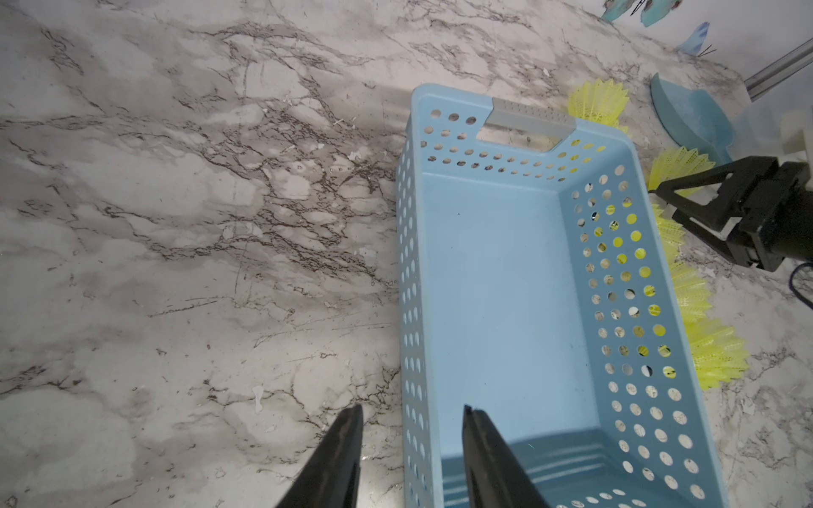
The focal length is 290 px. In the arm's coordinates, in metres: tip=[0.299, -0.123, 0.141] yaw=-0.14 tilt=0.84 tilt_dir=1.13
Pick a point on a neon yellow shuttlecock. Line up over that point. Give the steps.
Neon yellow shuttlecock: at (597, 103)
Spot straight below the gripper: (356, 387)
Offset right in the image ≈ 0.247 m
Offset up in the image ≈ 0.276 m
Image right, in the arm's axes = (cos(yaw), sin(yaw)) = (cos(-0.14), sin(-0.14)) = (0.990, -0.140)
Image up, in the arm's axes = (-sin(yaw), cos(yaw)) = (0.140, 0.990)
Move = offset right × image right + offset up × image up = 0.247 × (0.990, -0.140) + 0.276 × (0.140, 0.990) = (0.283, 0.239) m
Target = tip + move = (0.299, -0.123) + (0.283, 0.239) = (0.582, 0.116) m
Length of the move = √(0.283² + 0.239²) = 0.370 m
Lined up before moving (within 0.02 m)? 0.370 ≥ 0.02, so no
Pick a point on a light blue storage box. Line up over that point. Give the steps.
Light blue storage box: at (543, 334)
Spot straight below the gripper: (356, 387)
Offset right in the image ≈ 0.170 m
Offset up in the image ≈ 0.039 m
Image right, in the arm's axes = (cos(yaw), sin(yaw)) = (cos(-0.14), sin(-0.14)) = (0.990, -0.140)
Image up, in the arm's axes = (-sin(yaw), cos(yaw)) = (0.140, 0.990)
Move = offset right × image right + offset up × image up = 0.170 × (0.990, -0.140) + 0.039 × (0.140, 0.990) = (0.174, 0.015) m
Target = tip + move = (0.299, -0.123) + (0.174, 0.015) = (0.473, -0.108) m
Length of the move = √(0.174² + 0.015²) = 0.175 m
Lined up before moving (within 0.02 m)? 0.175 ≥ 0.02, so no
